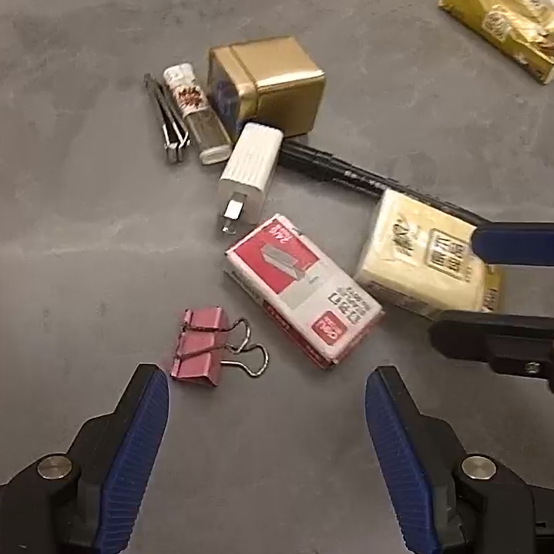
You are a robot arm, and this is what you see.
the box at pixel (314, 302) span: 2.7 inches.
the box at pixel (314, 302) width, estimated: 1.5 inches.
